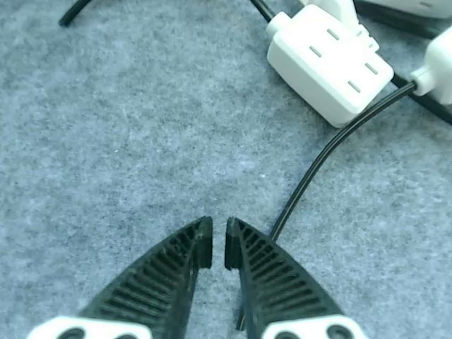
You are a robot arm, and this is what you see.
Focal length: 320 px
est. length of the white outlet socket (mm) = 56
